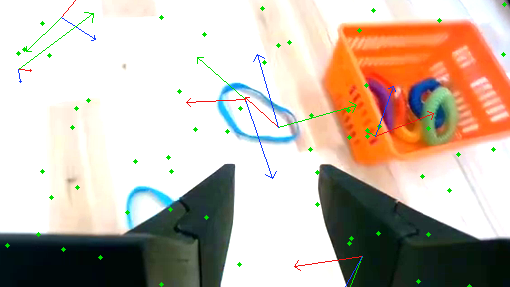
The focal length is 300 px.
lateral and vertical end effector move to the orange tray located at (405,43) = Right: 13.0cm and up: 3.3cm
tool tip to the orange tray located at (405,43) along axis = 18.0cm
